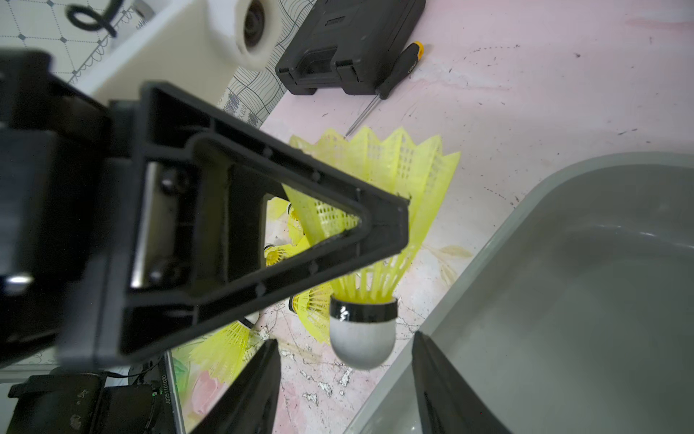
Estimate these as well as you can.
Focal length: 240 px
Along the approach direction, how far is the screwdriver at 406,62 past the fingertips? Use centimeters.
34.0
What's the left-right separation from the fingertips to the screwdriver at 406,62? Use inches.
right: 3.4
